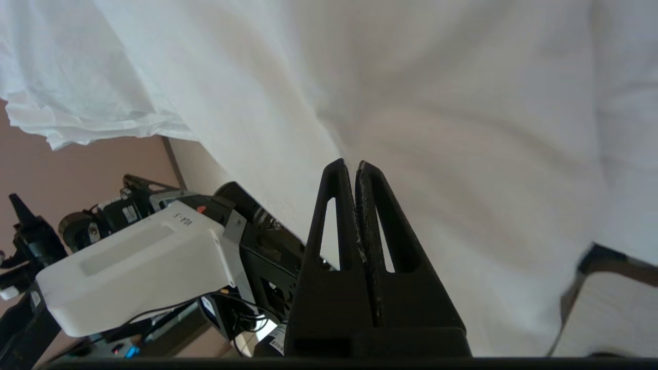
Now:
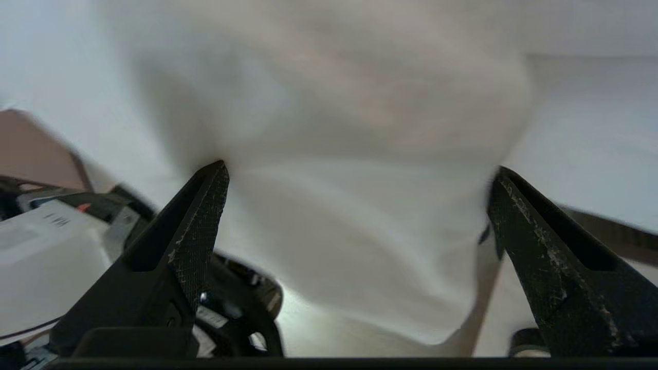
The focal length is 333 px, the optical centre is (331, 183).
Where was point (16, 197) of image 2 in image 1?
[148, 197]
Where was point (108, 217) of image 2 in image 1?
[222, 220]
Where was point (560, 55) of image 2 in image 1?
[645, 162]
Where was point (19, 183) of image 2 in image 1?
[147, 183]
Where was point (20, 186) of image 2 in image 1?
[149, 186]
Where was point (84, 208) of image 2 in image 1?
[202, 210]
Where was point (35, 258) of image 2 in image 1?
[174, 252]
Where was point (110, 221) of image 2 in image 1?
[224, 223]
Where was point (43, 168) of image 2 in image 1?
[145, 157]
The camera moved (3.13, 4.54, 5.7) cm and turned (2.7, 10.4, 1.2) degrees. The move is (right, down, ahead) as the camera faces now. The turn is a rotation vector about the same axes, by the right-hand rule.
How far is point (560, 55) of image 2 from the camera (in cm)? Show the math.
In image 1: (645, 162)
Lens distortion: small
Corrected for the turn = (645, 162) rotated by (-2.7, -10.4, -1.2) degrees = (546, 174)
Shift in y = 174 - 55 = 119 px
Pixels from centre = 174 - 183 = -9 px
Depth = (focal length * move down - pixels from centre * move ahead) / shift = (333 * 4.54 - (-9) * 5.7) / 119 = (1511.82 - (-51.3)) / 119 = 1563.12 / 119 = 13.1 cm
